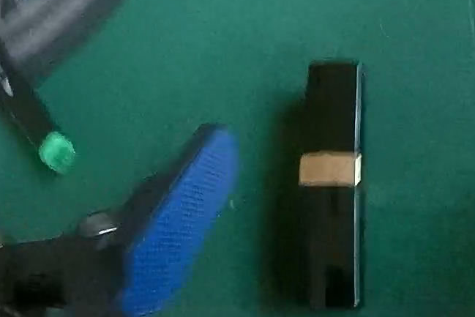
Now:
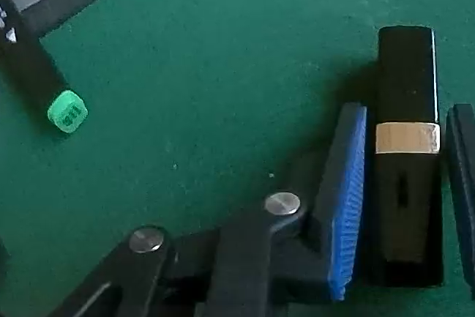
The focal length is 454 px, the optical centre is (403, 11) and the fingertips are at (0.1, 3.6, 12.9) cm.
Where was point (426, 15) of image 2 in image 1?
[372, 42]
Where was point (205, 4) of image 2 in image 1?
[175, 47]
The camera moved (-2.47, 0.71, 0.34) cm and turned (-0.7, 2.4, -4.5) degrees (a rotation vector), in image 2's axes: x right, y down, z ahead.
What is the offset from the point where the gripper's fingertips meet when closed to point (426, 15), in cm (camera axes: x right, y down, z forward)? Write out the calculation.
In image 1: (372, 42)
Lens distortion: small
Without the rotation = (372, 42) rotated by (0.7, -2.4, 4.5) degrees = (351, 33)
Parallax in x = 351 - 426 = -75 px
Pixels from centre = 351 - 403 = -52 px
Depth = (focal length * move right - pixels from centre * move ahead) / parallax = (454 * (-2.47) - (-52) * 0.34) / (-75) = (-1121.38 - (-17.68)) / (-75) = -1103.7 / (-75) = 14.7 cm
Right of the camera = (x - centre x) * depth / focal length = (426 - 403) * 14.7 / 454 = 0.7 cm
Down from the camera = (y - centre y) * depth / focal length = (15 - 11) * 14.7 / 454 = 0.1 cm
Offset = (right, down, depth) - fingertips = (0.7, 0.1, 14.7) - (0.1, 3.6, 12.9) = (0.6, -3.5, 1.8) cm
Is that point where the fingertips would close? no
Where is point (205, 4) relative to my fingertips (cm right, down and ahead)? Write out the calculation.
In image 1: (175, 47)
Lens distortion: too large to triangulate
Depth by eye: about 15.0 cm
Right of the camera: about -7.0 cm
Down from the camera: about -0.2 cm
Offset = (right, down, depth) - fingertips = (-7.0, -0.2, 15.0) - (0.1, 3.6, 12.9) = (-7.1, -3.8, 2.1) cm
Is that point where the fingertips would close? no
